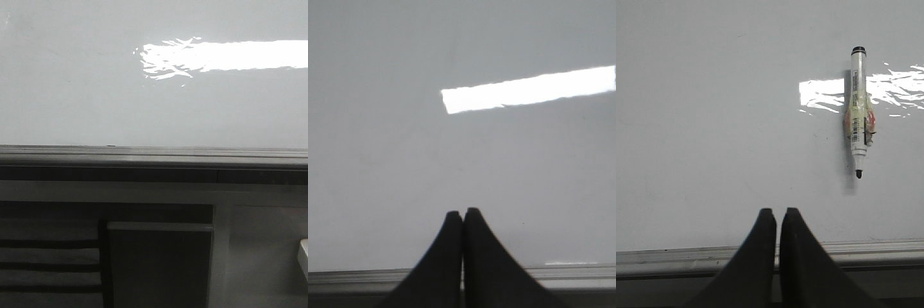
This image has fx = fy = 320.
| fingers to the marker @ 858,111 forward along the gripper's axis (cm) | 19.2 |
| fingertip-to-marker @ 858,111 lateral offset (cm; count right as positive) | +7.8 |
